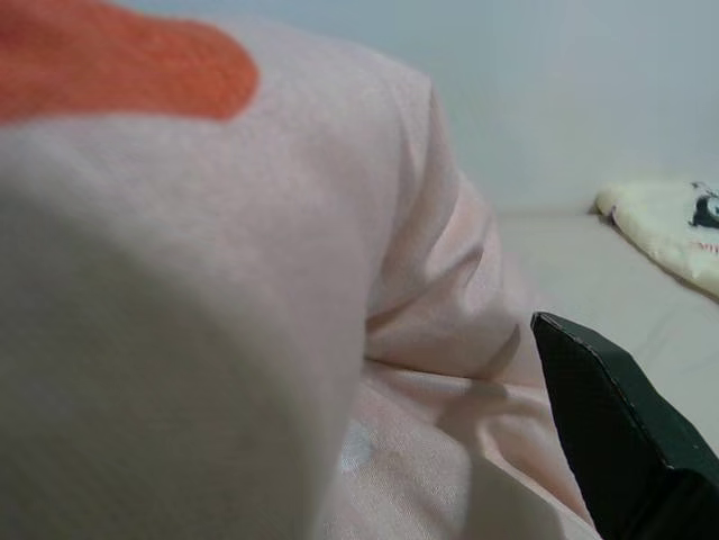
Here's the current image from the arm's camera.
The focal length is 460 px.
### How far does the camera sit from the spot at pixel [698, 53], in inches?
about 33.8 inches

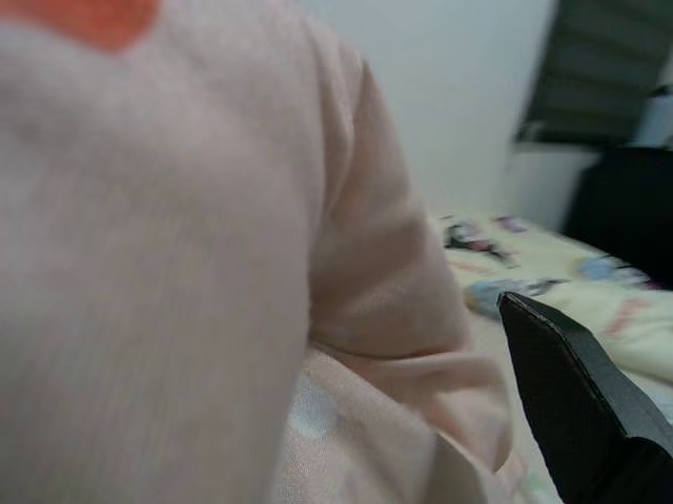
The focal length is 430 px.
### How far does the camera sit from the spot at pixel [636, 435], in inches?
about 2.5 inches

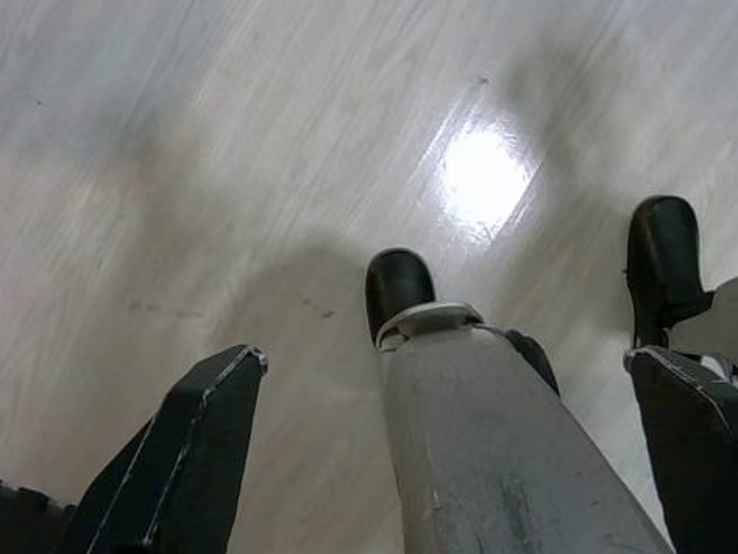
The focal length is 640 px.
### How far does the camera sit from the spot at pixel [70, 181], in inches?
about 23.7 inches

